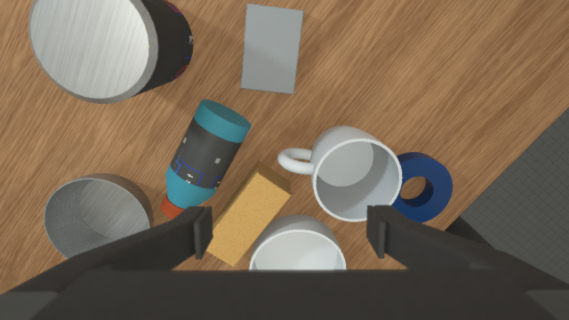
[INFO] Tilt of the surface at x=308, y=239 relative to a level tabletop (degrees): 0
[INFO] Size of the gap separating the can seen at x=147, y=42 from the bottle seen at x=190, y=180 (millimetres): 28
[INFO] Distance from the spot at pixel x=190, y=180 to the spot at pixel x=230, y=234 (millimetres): 66
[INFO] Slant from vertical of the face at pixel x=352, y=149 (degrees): 90
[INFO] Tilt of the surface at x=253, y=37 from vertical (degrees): 90
